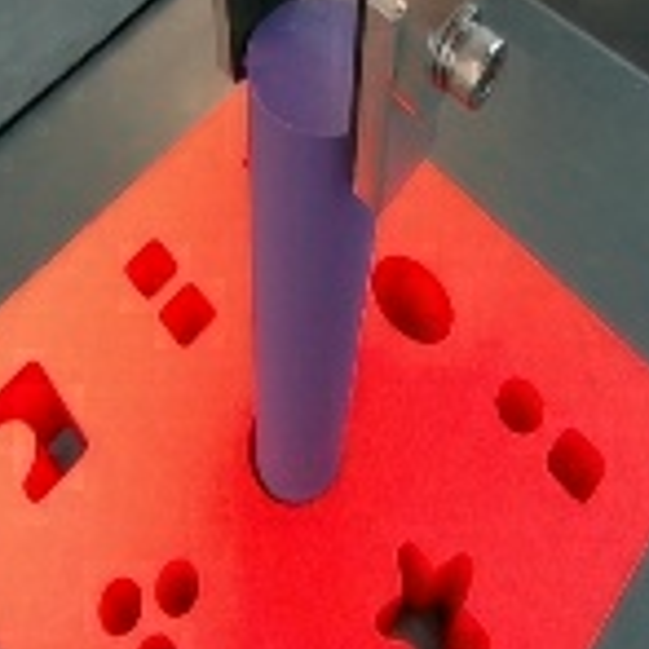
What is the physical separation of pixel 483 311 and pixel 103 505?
0.159 m

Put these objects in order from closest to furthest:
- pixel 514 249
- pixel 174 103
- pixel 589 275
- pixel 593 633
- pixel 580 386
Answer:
pixel 593 633 < pixel 580 386 < pixel 514 249 < pixel 589 275 < pixel 174 103

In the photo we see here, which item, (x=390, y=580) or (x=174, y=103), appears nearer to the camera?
(x=390, y=580)

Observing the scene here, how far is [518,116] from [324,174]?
0.927 ft

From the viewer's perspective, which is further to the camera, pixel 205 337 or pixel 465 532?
pixel 205 337

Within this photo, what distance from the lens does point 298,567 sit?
0.246 m

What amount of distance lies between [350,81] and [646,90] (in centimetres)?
32.4

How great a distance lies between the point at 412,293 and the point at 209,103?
0.161m

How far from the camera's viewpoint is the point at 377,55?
11.0 centimetres

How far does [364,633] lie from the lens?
238 millimetres

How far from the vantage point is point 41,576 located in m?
0.242

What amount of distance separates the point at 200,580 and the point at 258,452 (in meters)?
0.039

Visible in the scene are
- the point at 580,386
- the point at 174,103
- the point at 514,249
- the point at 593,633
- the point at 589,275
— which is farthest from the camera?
the point at 174,103

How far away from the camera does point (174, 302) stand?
28.8 centimetres

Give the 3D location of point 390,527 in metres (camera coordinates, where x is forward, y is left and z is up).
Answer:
(0.252, -0.023, -0.054)

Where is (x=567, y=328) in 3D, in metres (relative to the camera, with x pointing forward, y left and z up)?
(0.284, -0.097, -0.001)

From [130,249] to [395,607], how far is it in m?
0.153

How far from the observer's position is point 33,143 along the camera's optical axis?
378 millimetres

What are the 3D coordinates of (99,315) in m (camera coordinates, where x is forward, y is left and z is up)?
(0.282, 0.094, 0.003)

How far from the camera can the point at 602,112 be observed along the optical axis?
394 mm

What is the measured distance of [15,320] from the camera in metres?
0.280

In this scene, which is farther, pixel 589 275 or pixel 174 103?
pixel 174 103

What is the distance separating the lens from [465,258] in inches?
11.65
